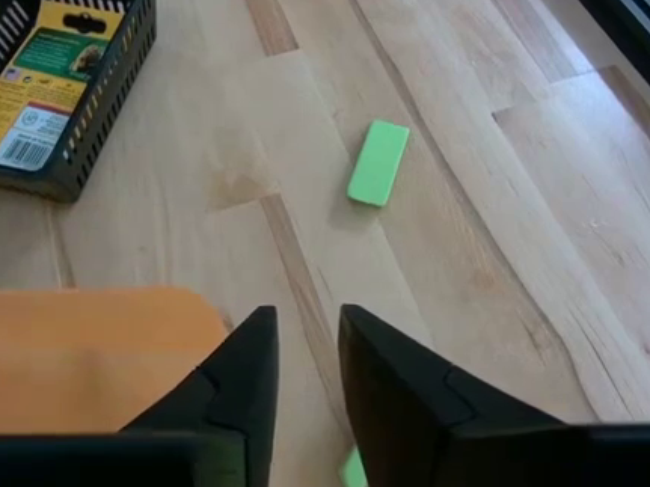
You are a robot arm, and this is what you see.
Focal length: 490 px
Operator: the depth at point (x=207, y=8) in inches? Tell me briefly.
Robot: 12.9 inches, roughly.
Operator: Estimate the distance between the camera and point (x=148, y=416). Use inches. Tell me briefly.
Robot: 2.4 inches from the camera.
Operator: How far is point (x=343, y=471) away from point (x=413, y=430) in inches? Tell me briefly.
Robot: Somewhere around 6.0 inches.
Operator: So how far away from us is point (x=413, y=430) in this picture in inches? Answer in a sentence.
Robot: It's roughly 2.9 inches from the lens.
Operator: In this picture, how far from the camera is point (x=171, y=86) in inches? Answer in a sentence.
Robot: The depth is 11.7 inches.
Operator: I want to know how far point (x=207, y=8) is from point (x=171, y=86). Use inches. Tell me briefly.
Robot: roughly 2.8 inches
